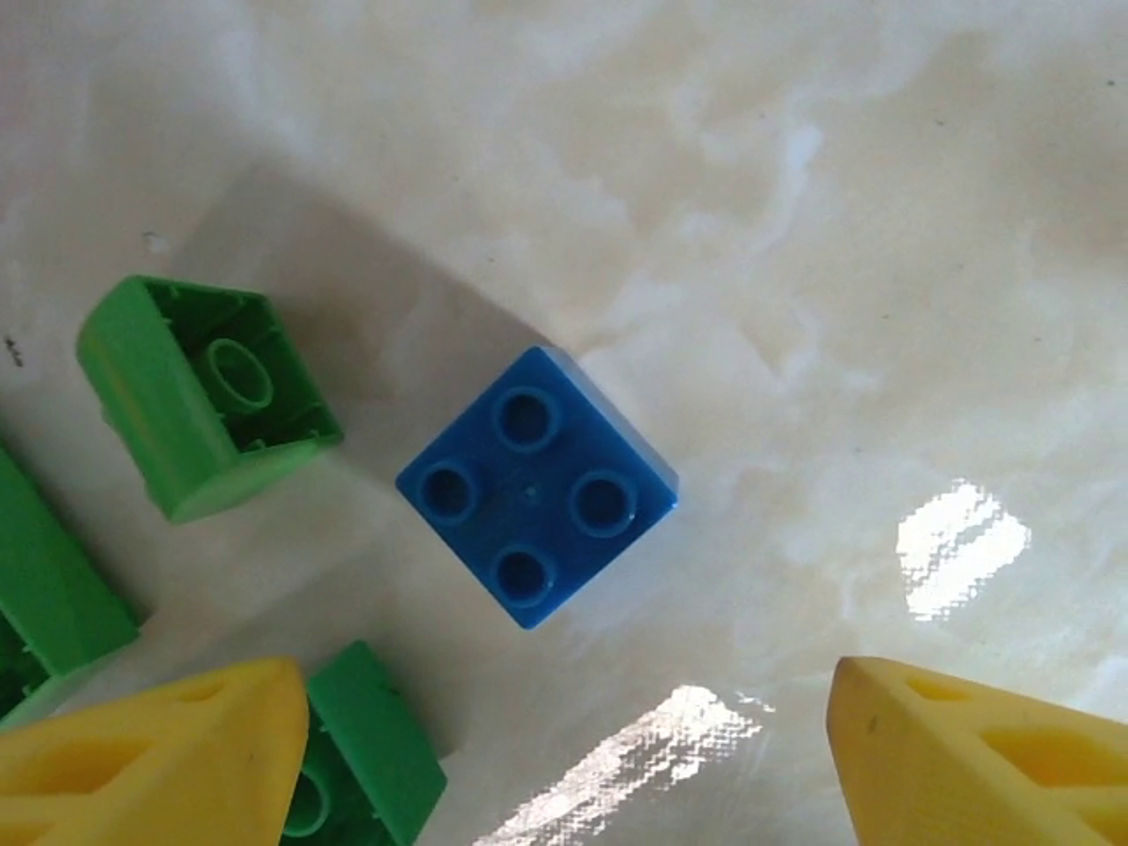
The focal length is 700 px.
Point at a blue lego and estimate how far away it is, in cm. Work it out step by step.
Position in the image: (538, 485)
Opposite edges: (469, 407), (608, 561)
Span in the image = sqrt((608 - 469)^2 + (561 - 407)^2) = 207 px
Actual span ≈ 3.0 cm
Depth = focal length * actual span / span in the image = 700 * 3.0 / 207 = 10.1 cm
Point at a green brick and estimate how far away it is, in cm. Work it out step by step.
Position in the image: (217, 409)
Opposite edges: (117, 427), (286, 333)
Span in the image = sqrt((286 - 117)^2 + (427 - 333)^2) = 193 px
Actual span ≈ 3.2 cm
Depth = focal length * actual span / span in the image = 700 * 3.2 / 193 = 11.6 cm
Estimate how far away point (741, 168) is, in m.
0.11
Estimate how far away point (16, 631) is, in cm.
12.1
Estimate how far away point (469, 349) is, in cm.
12.3
